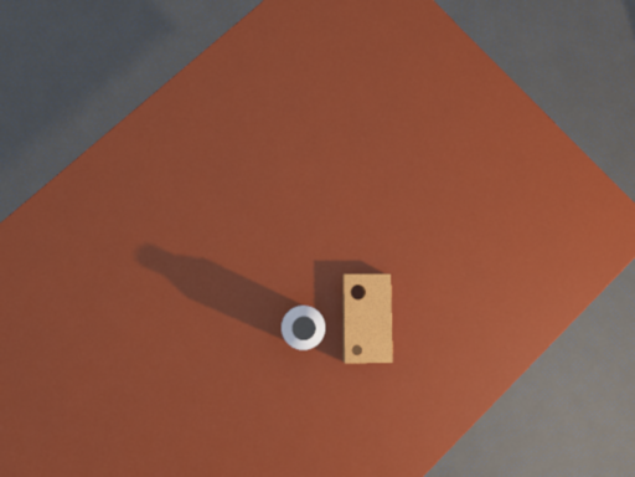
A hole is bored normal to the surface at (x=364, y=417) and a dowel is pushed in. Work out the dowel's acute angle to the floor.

90 deg.

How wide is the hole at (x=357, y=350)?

1.5 centimeters.

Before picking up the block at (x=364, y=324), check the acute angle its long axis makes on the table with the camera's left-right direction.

90 deg.

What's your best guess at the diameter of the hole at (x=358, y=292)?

2.2 centimeters.

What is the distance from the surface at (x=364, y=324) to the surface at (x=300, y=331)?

13.0 centimeters.

